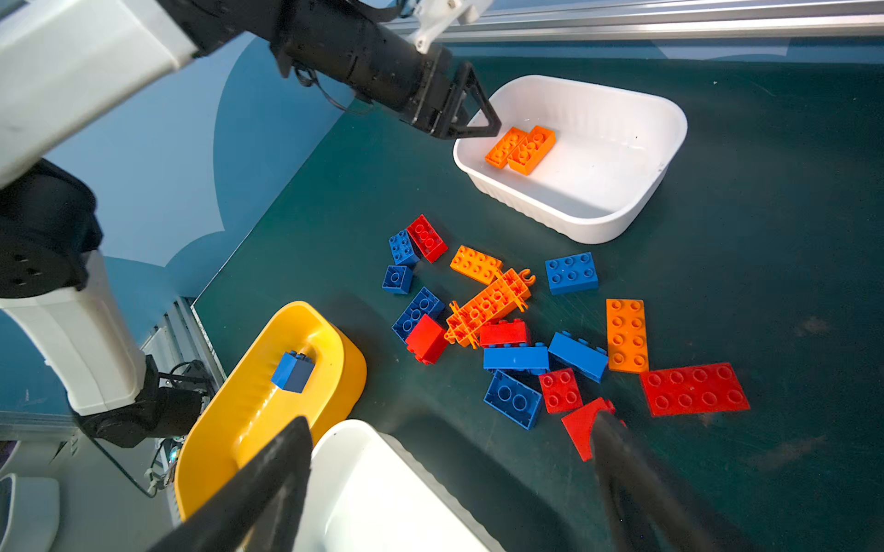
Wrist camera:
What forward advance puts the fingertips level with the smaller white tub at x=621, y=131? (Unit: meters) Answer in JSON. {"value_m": 0.342}
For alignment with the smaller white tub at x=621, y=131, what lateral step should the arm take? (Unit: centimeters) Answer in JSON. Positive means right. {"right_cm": 22.5}
